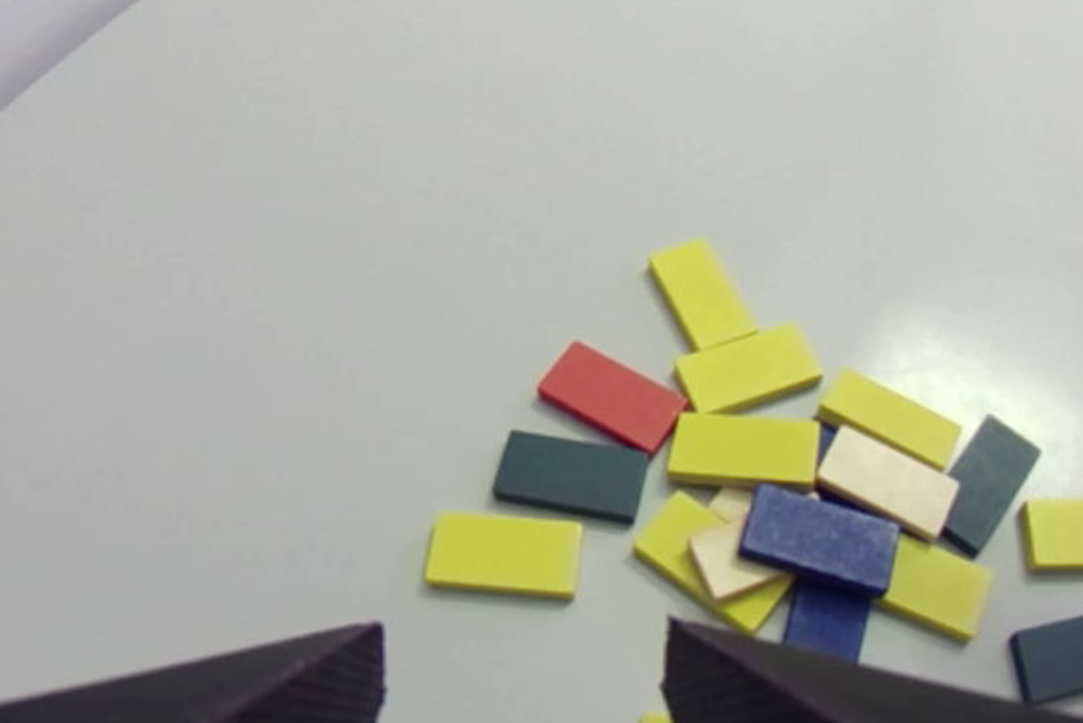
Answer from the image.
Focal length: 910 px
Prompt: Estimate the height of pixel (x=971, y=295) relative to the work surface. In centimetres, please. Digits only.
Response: 0.0

